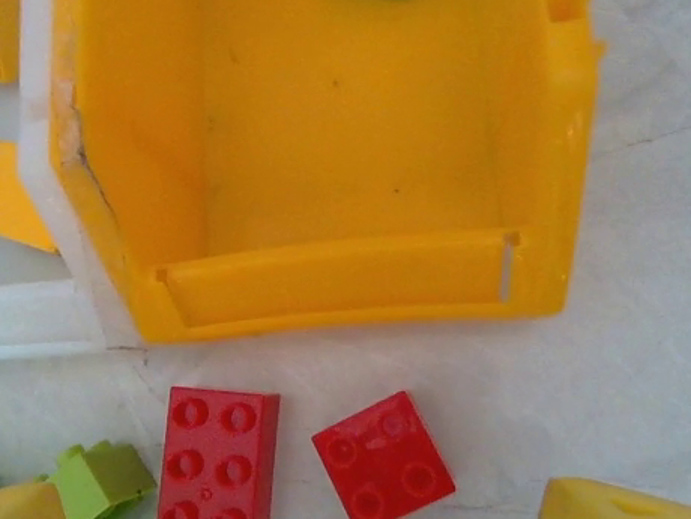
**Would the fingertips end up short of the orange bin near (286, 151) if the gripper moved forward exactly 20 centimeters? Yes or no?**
no

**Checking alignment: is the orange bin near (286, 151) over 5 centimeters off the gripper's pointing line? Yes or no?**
no

